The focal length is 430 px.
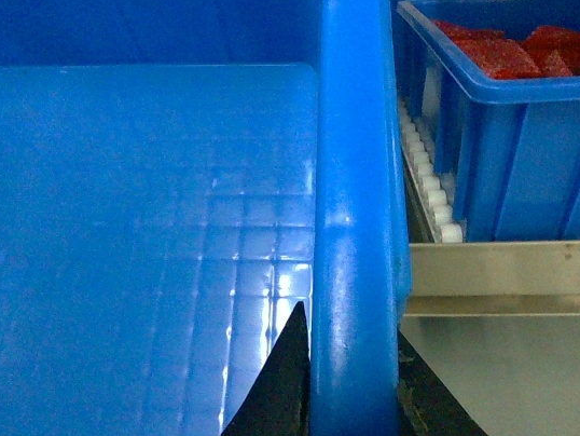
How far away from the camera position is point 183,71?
0.312 meters

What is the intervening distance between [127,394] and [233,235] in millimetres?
102

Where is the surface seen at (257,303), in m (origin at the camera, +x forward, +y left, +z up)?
(0.242, 0.018, -0.048)

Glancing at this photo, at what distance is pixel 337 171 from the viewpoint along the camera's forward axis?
0.090 meters

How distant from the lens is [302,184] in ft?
0.898

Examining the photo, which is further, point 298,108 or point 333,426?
point 298,108

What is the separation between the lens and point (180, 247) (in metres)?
0.260

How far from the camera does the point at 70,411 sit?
22.3 cm

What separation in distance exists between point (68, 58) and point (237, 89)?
127 millimetres

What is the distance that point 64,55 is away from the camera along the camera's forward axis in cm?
31.0

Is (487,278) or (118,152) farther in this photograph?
(487,278)

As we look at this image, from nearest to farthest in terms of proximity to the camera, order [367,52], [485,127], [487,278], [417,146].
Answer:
[367,52]
[485,127]
[487,278]
[417,146]

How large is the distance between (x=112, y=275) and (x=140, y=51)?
0.521 feet

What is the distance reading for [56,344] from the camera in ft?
0.780

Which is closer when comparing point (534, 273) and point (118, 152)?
point (118, 152)

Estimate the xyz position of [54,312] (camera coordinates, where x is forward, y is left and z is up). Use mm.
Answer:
(246, 134, -54)

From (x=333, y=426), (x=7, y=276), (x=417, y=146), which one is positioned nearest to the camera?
(x=333, y=426)

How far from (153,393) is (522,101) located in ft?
1.097

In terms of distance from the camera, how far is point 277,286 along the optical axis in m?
0.245

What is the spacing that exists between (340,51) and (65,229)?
0.745 feet

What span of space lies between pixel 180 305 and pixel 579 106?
34.3cm

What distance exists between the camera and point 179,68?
31.3 centimetres

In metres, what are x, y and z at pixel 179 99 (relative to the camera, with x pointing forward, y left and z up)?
(0.305, 0.078, 0.084)
